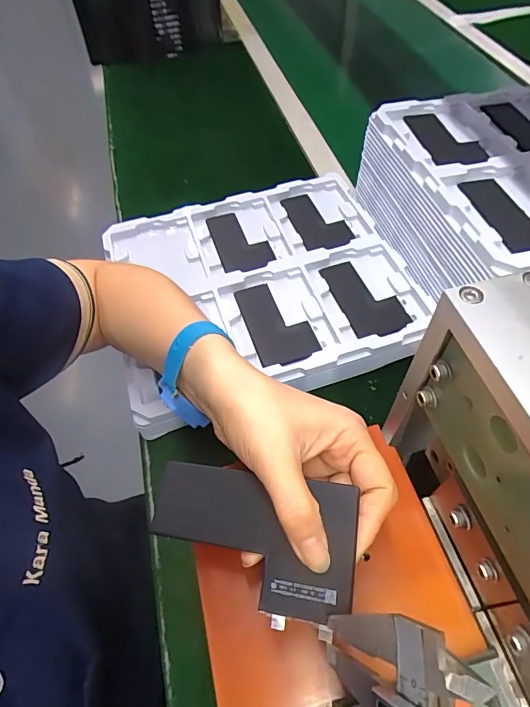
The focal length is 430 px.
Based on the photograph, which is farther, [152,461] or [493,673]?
[152,461]

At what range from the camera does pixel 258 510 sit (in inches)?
8.67

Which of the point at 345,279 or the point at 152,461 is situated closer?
the point at 152,461

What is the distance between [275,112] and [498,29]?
2.145 ft

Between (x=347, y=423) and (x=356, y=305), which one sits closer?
(x=347, y=423)

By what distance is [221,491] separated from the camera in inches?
9.06

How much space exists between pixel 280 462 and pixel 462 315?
0.346 ft

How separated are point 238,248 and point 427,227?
0.708 ft

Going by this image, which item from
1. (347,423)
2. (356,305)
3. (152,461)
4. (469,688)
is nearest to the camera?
(469,688)

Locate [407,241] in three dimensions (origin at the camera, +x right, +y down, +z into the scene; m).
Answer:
(0.156, -0.122, 0.471)

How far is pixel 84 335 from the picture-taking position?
356 mm

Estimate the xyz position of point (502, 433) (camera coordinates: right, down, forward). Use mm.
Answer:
(95, 32, 172)

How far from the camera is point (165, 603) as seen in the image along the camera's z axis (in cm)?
33.5

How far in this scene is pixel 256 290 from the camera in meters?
0.477

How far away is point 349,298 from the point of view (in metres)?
0.451

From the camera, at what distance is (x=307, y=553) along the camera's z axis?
0.202 meters

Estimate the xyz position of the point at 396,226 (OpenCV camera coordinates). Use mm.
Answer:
(149, -144, 488)

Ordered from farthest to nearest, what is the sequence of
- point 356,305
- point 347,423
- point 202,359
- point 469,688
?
point 356,305, point 202,359, point 347,423, point 469,688

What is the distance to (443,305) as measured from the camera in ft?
0.605

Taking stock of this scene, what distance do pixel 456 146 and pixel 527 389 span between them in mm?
418

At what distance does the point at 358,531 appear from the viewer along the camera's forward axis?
209 mm

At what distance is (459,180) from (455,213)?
5.1cm

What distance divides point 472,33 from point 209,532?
3.922 feet
